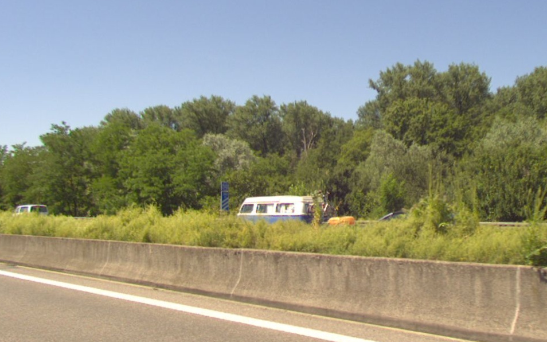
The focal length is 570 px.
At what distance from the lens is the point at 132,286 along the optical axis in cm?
1227

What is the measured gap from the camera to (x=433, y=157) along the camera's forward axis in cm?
5847

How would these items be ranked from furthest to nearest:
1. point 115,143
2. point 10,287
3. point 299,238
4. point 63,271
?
point 115,143, point 63,271, point 10,287, point 299,238

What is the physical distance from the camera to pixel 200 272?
35.5ft

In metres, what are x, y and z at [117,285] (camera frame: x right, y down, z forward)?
(-3.18, 2.31, 12.06)

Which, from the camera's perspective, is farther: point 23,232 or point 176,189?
point 176,189

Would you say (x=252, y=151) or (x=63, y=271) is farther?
(x=252, y=151)

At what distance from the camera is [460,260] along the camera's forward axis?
23.2 feet

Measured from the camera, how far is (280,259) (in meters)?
9.25

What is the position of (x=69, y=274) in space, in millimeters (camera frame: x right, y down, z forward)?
(-5000, 2492, 14647)

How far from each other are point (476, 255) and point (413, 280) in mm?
881

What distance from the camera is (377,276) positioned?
7.75 metres

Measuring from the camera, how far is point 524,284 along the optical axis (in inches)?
246

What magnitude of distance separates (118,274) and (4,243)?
24.4 feet

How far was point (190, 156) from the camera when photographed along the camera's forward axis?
57.4 meters

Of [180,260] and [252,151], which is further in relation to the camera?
[252,151]

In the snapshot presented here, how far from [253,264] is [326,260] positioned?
1693 mm

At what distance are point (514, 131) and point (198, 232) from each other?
59160mm

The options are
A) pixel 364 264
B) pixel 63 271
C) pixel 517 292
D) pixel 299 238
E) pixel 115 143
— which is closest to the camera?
pixel 517 292

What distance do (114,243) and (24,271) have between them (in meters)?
3.20

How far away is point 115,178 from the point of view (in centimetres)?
7236

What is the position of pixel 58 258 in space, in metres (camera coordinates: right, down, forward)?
(-5.56, 2.24, 15.50)

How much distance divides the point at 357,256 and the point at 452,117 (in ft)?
243
